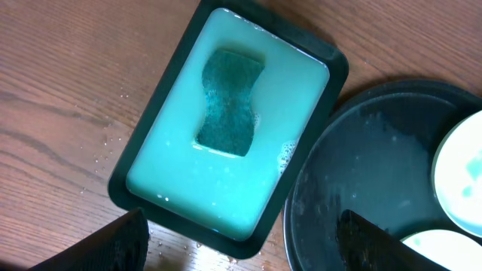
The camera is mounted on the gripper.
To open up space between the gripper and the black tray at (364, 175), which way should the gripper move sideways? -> left
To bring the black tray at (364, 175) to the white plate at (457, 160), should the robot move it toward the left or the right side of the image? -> right
